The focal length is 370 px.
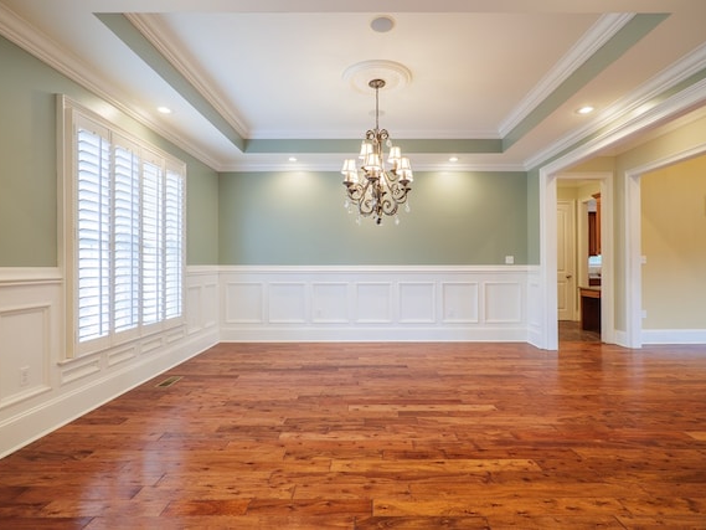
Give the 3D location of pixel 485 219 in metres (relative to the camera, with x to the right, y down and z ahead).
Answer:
(2.00, -0.69, 5.52)

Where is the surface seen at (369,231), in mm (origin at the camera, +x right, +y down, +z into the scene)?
(247, -502, 5548)

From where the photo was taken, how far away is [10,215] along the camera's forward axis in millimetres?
2317

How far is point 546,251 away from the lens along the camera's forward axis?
4955 mm

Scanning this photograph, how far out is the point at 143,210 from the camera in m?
3.57

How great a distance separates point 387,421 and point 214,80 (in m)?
3.44

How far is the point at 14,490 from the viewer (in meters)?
1.91

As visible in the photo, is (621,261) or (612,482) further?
(621,261)

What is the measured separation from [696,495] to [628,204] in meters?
4.34

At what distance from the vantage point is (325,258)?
18.2 ft

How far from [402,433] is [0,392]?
8.17 feet

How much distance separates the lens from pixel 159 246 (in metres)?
3.89

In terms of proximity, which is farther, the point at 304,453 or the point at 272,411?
the point at 272,411

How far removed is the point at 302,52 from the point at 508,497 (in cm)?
340

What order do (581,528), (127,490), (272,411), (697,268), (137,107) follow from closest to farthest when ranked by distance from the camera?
(581,528) < (127,490) < (272,411) < (137,107) < (697,268)

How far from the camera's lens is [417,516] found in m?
1.69

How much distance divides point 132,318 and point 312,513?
261cm

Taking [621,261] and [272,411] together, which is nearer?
[272,411]

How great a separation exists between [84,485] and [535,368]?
13.2 ft

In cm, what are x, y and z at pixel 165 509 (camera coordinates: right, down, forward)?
(-89, 116, 177)

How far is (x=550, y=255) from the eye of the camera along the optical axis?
4.94m

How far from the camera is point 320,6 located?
7.09 feet

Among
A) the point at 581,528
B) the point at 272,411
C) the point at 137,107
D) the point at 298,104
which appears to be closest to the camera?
the point at 581,528
